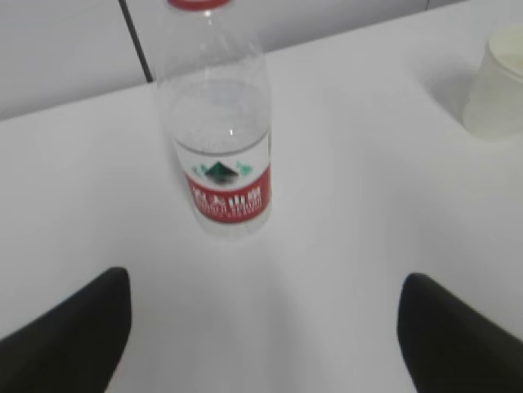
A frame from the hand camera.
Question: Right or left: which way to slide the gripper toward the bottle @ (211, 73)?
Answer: left

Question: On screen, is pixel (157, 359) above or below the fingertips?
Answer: below

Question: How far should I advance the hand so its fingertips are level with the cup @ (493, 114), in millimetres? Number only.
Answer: 262

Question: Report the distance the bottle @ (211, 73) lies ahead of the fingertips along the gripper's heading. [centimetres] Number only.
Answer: 11.4

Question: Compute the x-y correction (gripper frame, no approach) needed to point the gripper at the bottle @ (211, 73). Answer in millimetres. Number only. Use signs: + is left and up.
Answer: [29, 54]

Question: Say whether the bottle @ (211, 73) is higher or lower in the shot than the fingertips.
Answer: higher

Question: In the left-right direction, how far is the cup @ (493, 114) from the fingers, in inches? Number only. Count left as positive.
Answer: -8.0

